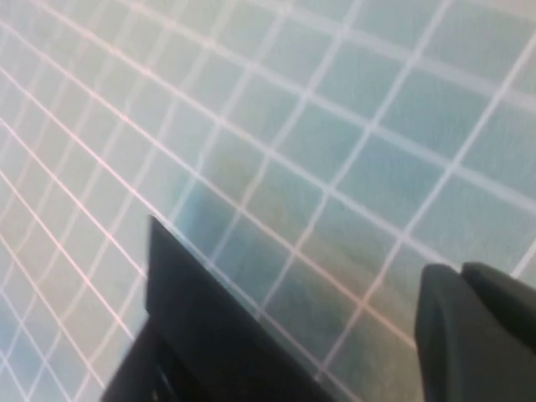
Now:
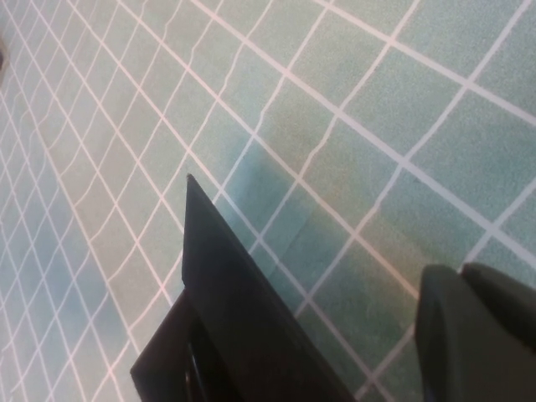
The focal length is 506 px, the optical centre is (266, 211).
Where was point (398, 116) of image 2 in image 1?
[320, 153]
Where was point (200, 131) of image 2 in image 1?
[143, 173]
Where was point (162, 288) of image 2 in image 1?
[118, 320]
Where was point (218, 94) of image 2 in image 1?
[156, 139]
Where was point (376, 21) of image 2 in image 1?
[293, 76]
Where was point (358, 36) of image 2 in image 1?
[279, 88]
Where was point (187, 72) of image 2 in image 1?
[123, 120]
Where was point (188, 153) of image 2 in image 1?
[133, 194]
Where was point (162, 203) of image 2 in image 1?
[110, 242]
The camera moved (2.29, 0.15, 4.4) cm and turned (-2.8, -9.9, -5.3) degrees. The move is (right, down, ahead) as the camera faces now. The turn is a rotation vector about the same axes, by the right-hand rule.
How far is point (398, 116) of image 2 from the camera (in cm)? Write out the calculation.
Same point in image 1: (320, 153)
Lens distortion: small
With the camera's turn undone = (320, 153) rotated by (2.8, 9.9, 5.3) degrees = (418, 135)
Disparity in x = 418 - 398 = 20 px
Pixels from centre = 418 - 266 = 152 px
Depth = (focal length × move right - pixels from centre × move ahead) / disparity = (506 × 2.29 - 152 × 4.4) / 20 = (1158.74 - 668.8) / 20 = 489.94 / 20 = 24.5 cm
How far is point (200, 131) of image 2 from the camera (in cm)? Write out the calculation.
Same point in image 1: (143, 173)
Lens distortion: small
With the camera's turn undone = (143, 173) rotated by (2.8, 9.9, 5.3) degrees = (237, 142)
Disparity in x = 237 - 200 = 37 px
Pixels from centre = 237 - 266 = -29 px
Depth = (focal length × move right - pixels from centre × move ahead) / disparity = (506 × 2.29 - (-29) × 4.4) / 37 = (1158.74 - (-127.6)) / 37 = 1286.34 / 37 = 34.8 cm
